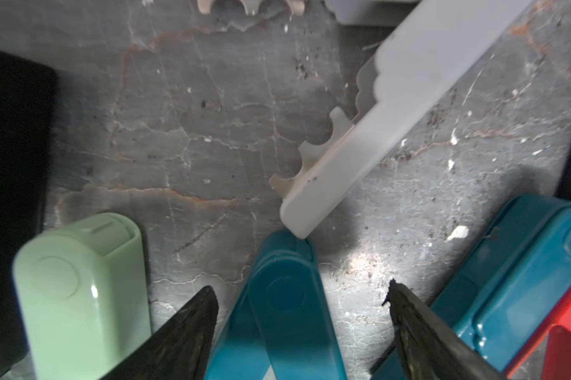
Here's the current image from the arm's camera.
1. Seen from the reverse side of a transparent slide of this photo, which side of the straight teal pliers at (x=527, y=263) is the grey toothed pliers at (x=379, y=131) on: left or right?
Right.
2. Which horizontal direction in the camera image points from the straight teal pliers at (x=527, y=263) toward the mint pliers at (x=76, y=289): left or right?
Left.
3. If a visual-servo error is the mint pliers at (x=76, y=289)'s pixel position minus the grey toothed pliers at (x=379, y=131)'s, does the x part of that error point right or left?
Left.
